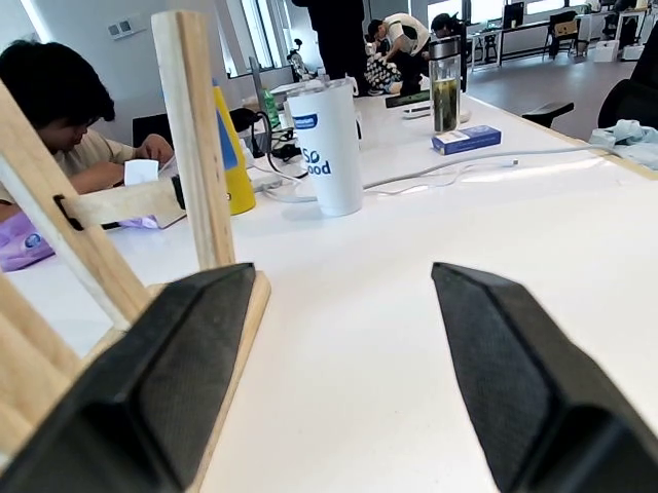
For this image, determine the depth of point (x=216, y=295). Reply in plain English.
=> As far as I can tell, point (x=216, y=295) is 7.6 centimeters from the camera.
Checking: how far is point (x=191, y=288) from my camera right now? Reply in plain English.
=> From the viewpoint of this photo, point (x=191, y=288) is 7.2 centimeters away.
How far does point (x=24, y=192) sit from point (x=467, y=257)? Reply in plain English.
=> Going straight from point (x=467, y=257) to point (x=24, y=192) covers 36.2 centimeters.
Point (x=642, y=189) is how far from the camera? Reply in plain English.
=> Point (x=642, y=189) lies at roughly 36.3 centimeters from the camera.
Find which of point (x=298, y=356) and point (x=326, y=429) lies farther from the camera. Reply in plain English.
=> For point (x=298, y=356) versus point (x=326, y=429), the deeper object is point (x=298, y=356).
Estimate the camera's range to point (x=467, y=257). Reply in plain English.
=> The z-distance from the camera to point (x=467, y=257) is 32.0 centimeters.
depth of point (x=24, y=192)
Reply in plain English.
=> The camera sees point (x=24, y=192) at a depth of 20.2 centimeters.
